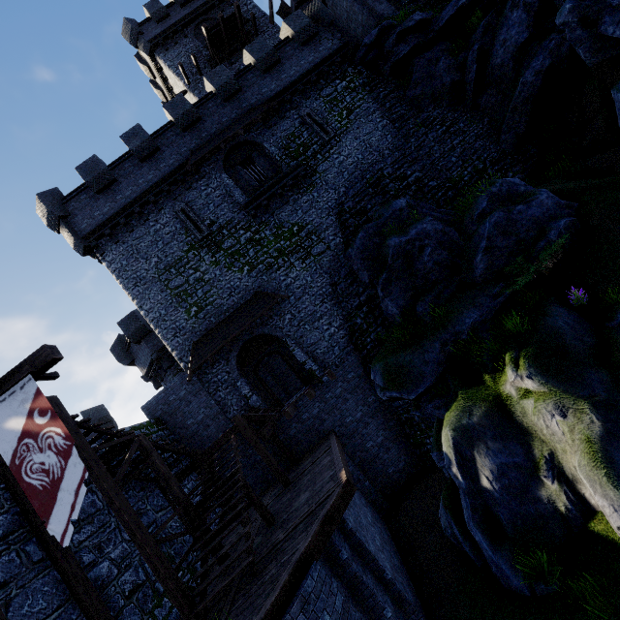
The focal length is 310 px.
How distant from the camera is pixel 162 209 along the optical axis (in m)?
17.6

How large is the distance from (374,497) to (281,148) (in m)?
18.9

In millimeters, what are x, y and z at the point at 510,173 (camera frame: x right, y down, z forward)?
(10496, -7142, 16266)

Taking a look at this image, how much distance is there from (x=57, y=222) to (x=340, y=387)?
17.7m

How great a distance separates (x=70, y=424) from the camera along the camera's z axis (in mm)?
7777

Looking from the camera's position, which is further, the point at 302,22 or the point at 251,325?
the point at 302,22

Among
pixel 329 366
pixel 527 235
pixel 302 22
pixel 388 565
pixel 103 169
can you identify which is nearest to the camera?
pixel 388 565

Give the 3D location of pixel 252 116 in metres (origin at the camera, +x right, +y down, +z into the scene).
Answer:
(-3.24, -10.86, 17.42)

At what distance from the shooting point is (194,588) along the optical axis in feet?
32.2

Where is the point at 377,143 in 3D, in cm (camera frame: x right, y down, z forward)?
(393, -970, 1809)

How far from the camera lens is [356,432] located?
15.1m

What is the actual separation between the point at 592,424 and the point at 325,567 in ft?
21.5

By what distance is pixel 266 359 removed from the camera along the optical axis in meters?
21.7

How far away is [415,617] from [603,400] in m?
6.95

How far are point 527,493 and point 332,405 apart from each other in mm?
9003

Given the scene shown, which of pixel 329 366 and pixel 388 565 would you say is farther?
pixel 329 366

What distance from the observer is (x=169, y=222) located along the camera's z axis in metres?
17.4

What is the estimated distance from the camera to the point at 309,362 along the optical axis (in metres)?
15.6

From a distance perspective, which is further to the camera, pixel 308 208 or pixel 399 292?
pixel 308 208

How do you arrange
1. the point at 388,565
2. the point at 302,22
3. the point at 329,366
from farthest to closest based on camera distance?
the point at 302,22
the point at 329,366
the point at 388,565

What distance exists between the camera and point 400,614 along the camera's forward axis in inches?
295

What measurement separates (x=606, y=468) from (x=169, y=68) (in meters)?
35.7

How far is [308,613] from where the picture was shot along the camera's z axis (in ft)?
19.3
